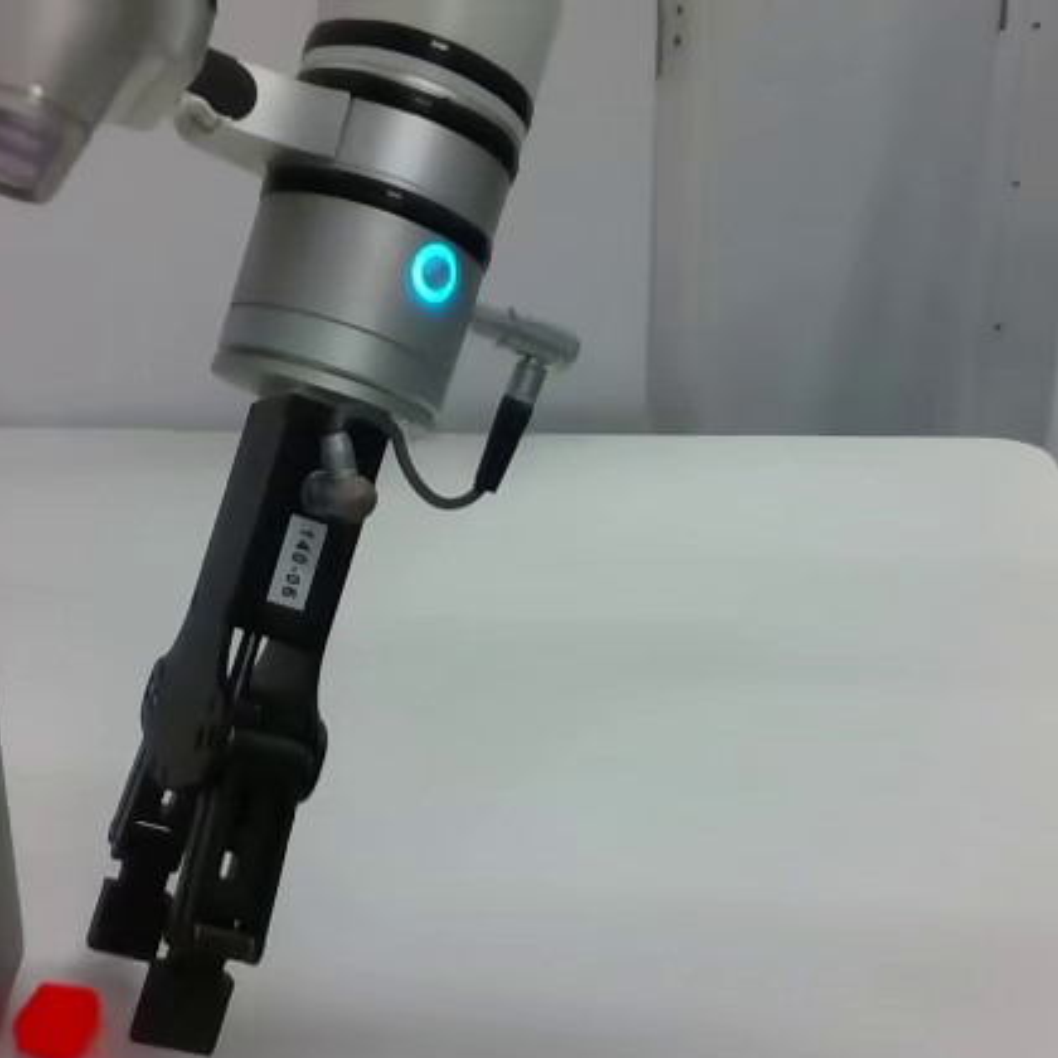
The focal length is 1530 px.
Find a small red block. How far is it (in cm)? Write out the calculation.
Location: (56, 1021)
Edges: (20, 1010), (99, 1037)
Size in the image = sqrt((99 - 20)^2 + (1037 - 1010)^2) = 83 px
Actual size ≈ 2.1 cm
Depth = focal length * actual size / size in the image = 1530 * 2.1 / 83 = 38.7 cm
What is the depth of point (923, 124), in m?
0.89
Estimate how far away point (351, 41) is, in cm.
32.4
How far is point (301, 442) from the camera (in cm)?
33.5
